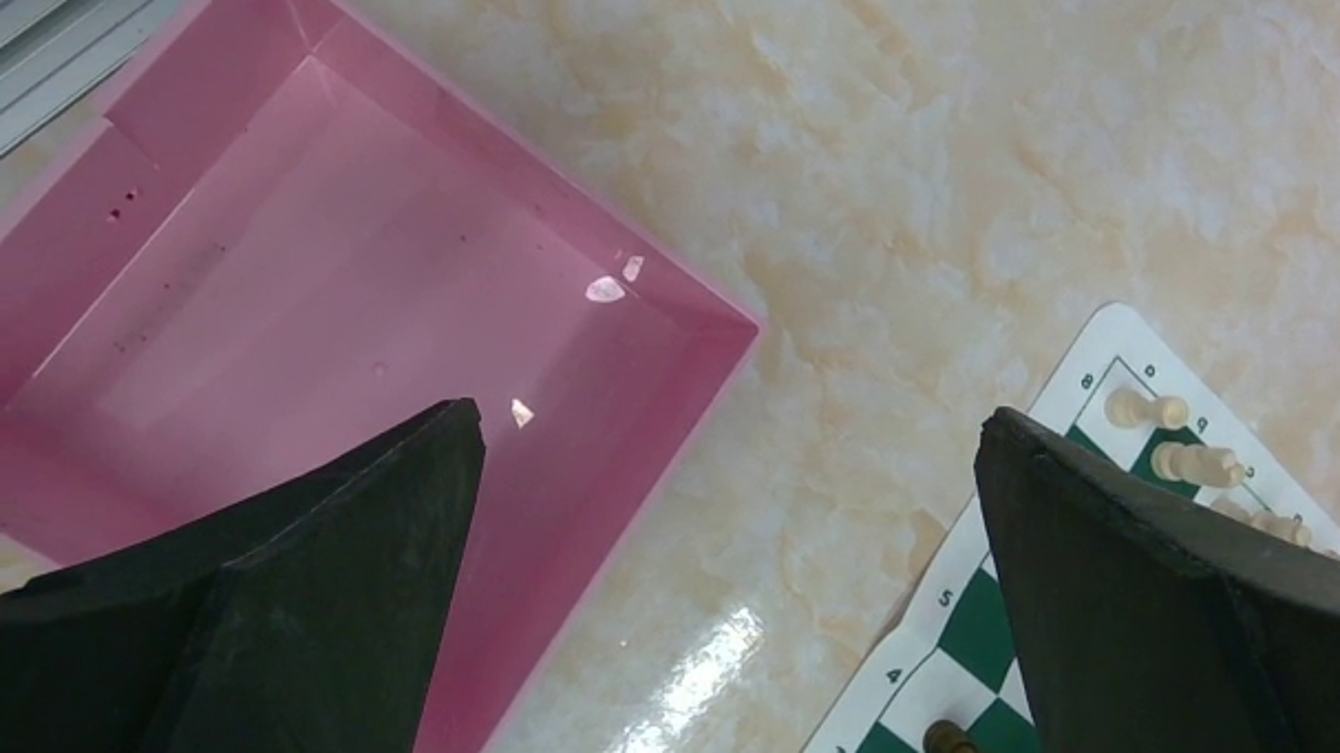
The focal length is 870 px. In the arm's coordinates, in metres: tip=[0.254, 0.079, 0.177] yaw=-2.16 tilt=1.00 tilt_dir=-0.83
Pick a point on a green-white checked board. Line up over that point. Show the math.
Green-white checked board: at (943, 665)
Going straight down, the gripper lands at: (571, 413)
Error right in the image ~ 0.150 m
Error up in the image ~ -0.102 m
Image right, in the arm's axes = (cos(yaw), sin(yaw)) = (cos(-2.16), sin(-2.16)) = (-0.556, -0.831)
Image up, in the arm's axes = (-sin(yaw), cos(yaw)) = (0.831, -0.556)
Move = error right * image right + error up * image up = 0.150 * (-0.556, -0.831) + (-0.102) * (0.831, -0.556) = (-0.168, -0.068) m
Target = tip + move = (0.254, 0.079) + (-0.168, -0.068) = (0.086, 0.011) m
Distance to move = sqrt((-0.168)**2 + (-0.068)**2) = 0.181 m
Lined up to begin with (within 0.02 m)? 0.181 >= 0.02, so no
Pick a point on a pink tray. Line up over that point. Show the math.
Pink tray: at (292, 246)
Going straight down, the gripper lands at: (571, 413)
Error right in the image ~ -0.090 m
Error up in the image ~ 0.054 m
Image right, in the arm's axes = (cos(yaw), sin(yaw)) = (cos(-2.16), sin(-2.16)) = (-0.556, -0.831)
Image up, in the arm's axes = (-sin(yaw), cos(yaw)) = (0.831, -0.556)
Move = error right * image right + error up * image up = -0.090 * (-0.556, -0.831) + 0.054 * (0.831, -0.556) = (0.095, 0.045) m
Target = tip + move = (0.254, 0.079) + (0.095, 0.045) = (0.349, 0.124) m
Distance to move = sqrt(0.095**2 + 0.045**2) = 0.105 m
Lined up to begin with (within 0.02 m)? 0.105 >= 0.02, so no
